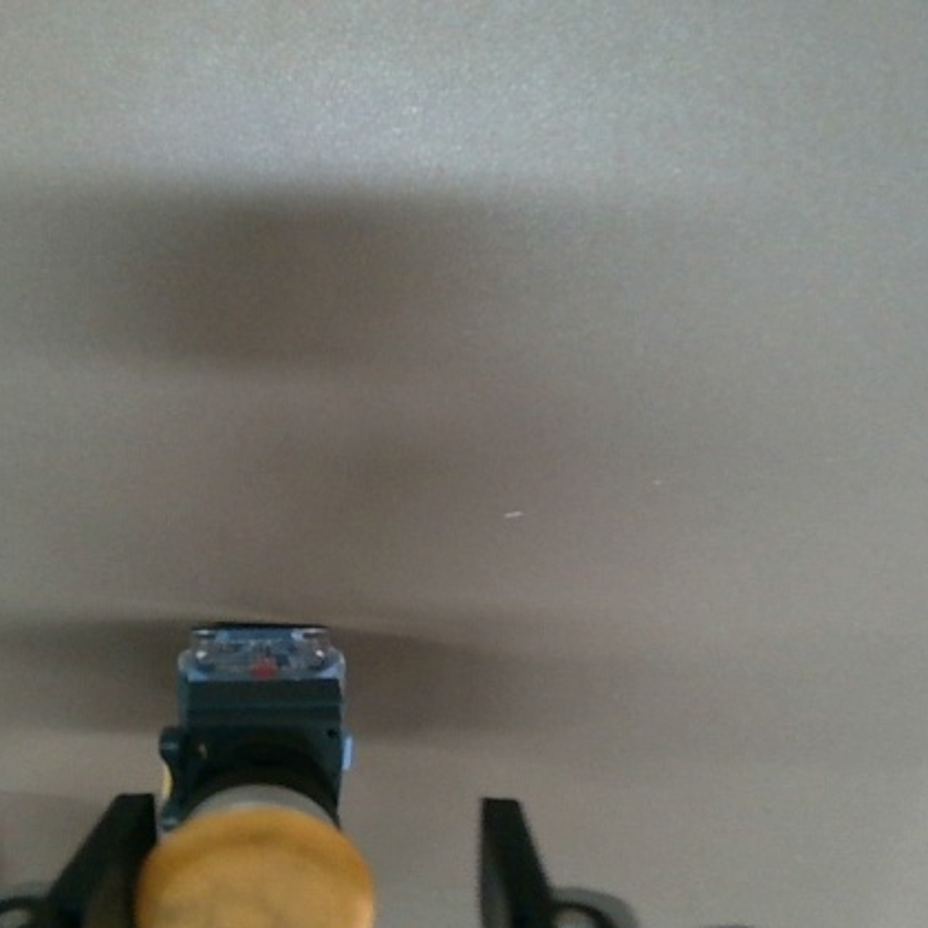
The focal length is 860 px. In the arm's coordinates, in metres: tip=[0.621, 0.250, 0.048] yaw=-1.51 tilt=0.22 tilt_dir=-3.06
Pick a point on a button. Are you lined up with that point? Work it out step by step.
Button: pixel (252, 896)
Spot straight below the gripper: (324, 842)
Error right in the image ≈ -0.009 m
Error up in the image ≈ 0.019 m (as if seen from straight overhead; perspective puts the point's pixel below the landing spot)
Image right, in the arm's axes = (cos(yaw), sin(yaw)) = (cos(-1.51), sin(-1.51)) = (0.061, -0.998)
Image up, in the arm's axes = (-sin(yaw), cos(yaw)) = (0.998, 0.061)
Move = error right · image right + error up · image up = -0.009 · (0.061, -0.998) + 0.019 · (0.998, 0.061) = (0.018, 0.010) m
Goal = tip + move = (0.621, 0.250) + (0.018, 0.010) = (0.639, 0.260) m
Distance to move = √(0.018² + 0.010²) = 0.021 m
Lined up (within 0.02 m)? 0.021 ≥ 0.02, so no
